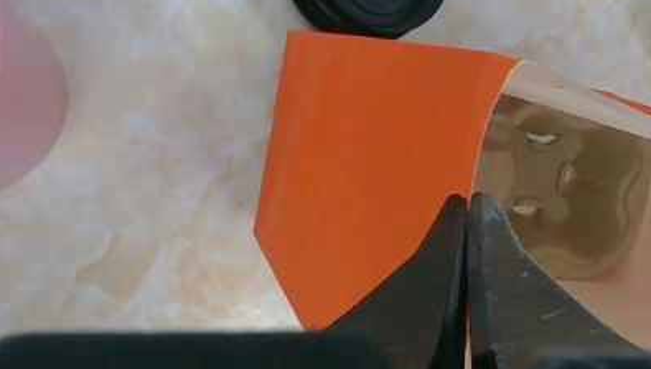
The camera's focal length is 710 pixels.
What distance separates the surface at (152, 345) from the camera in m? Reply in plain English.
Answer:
In camera coordinates, the surface at (152, 345) has a depth of 0.036 m.
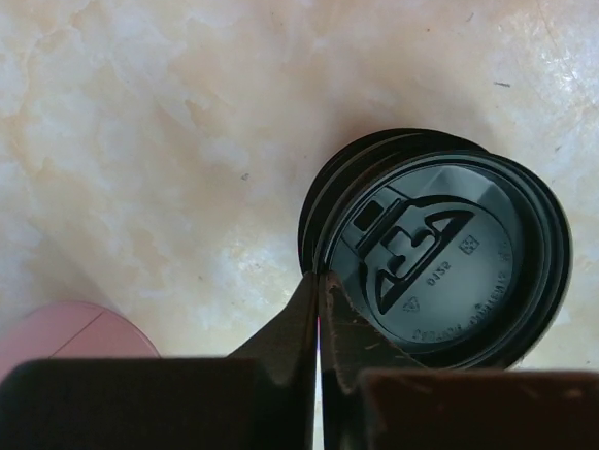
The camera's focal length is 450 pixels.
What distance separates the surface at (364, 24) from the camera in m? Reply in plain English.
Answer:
In camera coordinates, the surface at (364, 24) has a depth of 0.198 m.
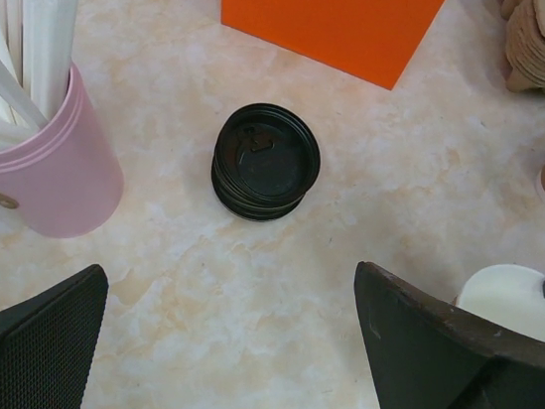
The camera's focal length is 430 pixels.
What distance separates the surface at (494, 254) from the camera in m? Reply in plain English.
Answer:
In camera coordinates, the surface at (494, 254) has a depth of 0.428 m.
